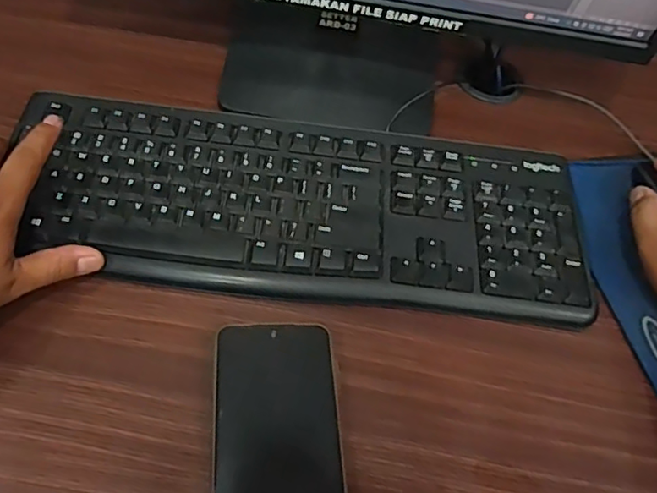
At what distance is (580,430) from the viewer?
0.39m

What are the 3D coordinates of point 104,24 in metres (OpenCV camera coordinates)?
(-0.220, -0.218, 0.521)

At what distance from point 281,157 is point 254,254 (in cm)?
8.6

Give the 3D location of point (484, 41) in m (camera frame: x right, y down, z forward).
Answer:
(0.142, -0.192, 0.528)

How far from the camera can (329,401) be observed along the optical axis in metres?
0.36

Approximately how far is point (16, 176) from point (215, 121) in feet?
0.51

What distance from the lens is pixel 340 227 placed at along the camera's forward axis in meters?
0.41

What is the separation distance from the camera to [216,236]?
0.40 metres

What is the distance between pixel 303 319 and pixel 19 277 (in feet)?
0.60

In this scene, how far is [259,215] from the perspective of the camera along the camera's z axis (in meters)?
0.41

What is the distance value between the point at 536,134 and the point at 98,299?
0.39 metres

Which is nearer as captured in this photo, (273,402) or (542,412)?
(273,402)

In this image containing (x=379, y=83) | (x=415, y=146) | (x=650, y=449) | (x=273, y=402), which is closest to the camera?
(x=273, y=402)

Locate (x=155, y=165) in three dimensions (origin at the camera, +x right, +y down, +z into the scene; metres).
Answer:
(-0.133, -0.063, 0.417)

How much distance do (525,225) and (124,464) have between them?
12.60 inches

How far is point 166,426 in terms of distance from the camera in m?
0.35

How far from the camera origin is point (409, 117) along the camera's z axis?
49.8 centimetres

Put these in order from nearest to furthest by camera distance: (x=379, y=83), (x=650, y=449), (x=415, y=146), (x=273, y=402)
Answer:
(x=273, y=402) < (x=650, y=449) < (x=415, y=146) < (x=379, y=83)

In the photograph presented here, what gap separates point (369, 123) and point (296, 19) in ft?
0.47

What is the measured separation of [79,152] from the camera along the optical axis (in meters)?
0.41

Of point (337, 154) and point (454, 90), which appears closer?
point (337, 154)

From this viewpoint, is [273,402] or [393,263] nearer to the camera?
[273,402]

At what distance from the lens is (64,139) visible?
41.2 centimetres
